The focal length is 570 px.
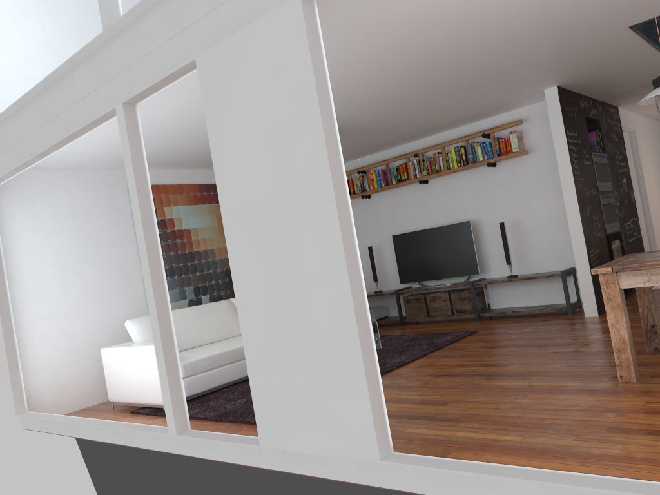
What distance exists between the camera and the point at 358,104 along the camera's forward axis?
552 centimetres

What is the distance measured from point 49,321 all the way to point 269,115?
13.6ft

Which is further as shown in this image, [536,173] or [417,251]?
[417,251]

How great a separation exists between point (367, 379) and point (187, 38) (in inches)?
84.3

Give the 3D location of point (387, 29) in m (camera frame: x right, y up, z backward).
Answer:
(0.38, 1.44, -3.76)

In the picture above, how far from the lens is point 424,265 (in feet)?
25.7

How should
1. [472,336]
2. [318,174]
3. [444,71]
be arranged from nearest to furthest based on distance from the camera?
[318,174], [444,71], [472,336]

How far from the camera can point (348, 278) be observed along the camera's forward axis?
8.25 feet

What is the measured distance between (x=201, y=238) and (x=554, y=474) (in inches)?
229

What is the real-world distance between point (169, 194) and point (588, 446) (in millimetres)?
5573

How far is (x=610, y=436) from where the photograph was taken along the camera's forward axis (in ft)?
9.10

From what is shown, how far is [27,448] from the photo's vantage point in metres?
6.42

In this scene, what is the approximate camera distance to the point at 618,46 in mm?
5068

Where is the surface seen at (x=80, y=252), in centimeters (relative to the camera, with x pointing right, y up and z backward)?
(-265, -5, -607)

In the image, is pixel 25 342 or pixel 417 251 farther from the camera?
pixel 417 251

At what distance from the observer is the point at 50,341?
225 inches

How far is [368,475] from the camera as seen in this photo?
268 cm

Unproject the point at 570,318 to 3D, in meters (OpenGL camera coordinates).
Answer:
(2.64, -0.78, -6.28)

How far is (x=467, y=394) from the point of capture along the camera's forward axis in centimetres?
393

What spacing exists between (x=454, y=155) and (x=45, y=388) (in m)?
5.41

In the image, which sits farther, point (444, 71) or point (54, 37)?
point (54, 37)

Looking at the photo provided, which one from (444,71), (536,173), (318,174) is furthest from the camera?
(536,173)

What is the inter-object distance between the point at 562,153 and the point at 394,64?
2.64m
